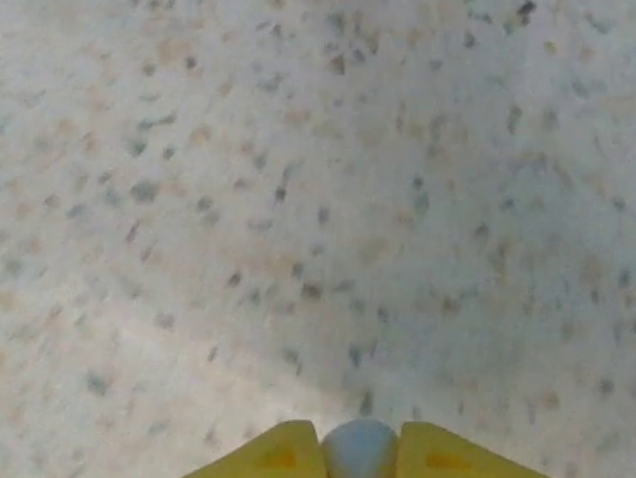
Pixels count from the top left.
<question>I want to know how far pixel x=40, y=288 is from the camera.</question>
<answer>Looks like 11.0 cm.</answer>
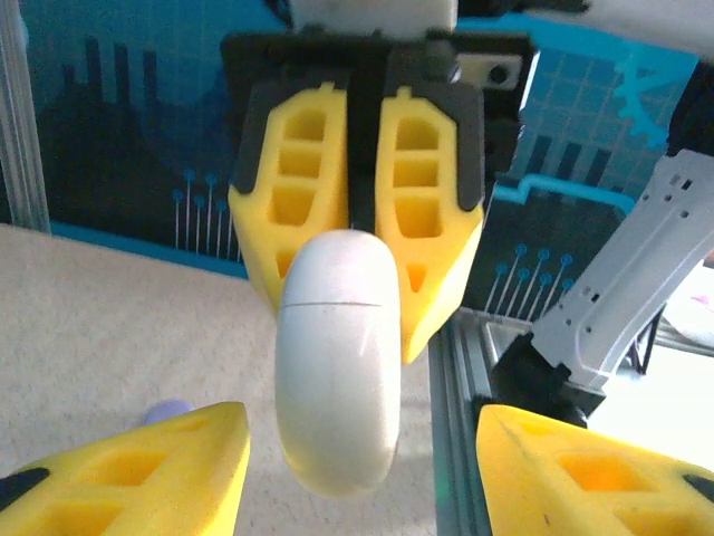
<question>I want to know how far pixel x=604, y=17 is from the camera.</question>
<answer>Looks like 23.3 cm.</answer>
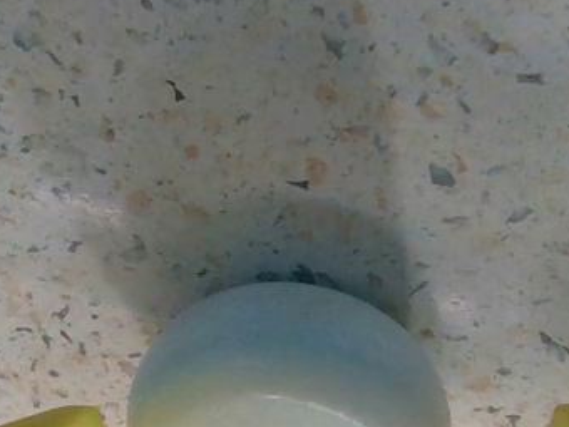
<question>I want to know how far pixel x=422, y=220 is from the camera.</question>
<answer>Looks like 9.4 cm.</answer>
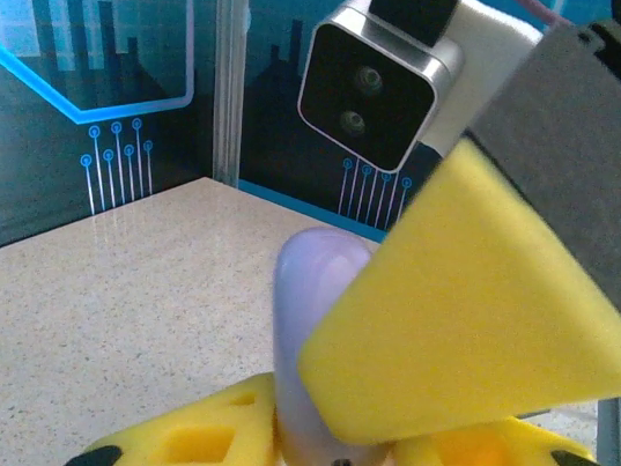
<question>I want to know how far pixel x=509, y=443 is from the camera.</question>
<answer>Looks like 6.2 cm.</answer>
